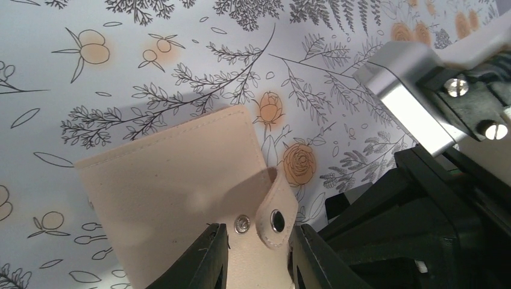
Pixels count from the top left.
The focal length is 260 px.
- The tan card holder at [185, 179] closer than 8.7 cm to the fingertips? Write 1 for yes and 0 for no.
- 1
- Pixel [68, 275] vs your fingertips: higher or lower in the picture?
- lower
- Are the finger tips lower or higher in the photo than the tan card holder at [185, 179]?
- lower
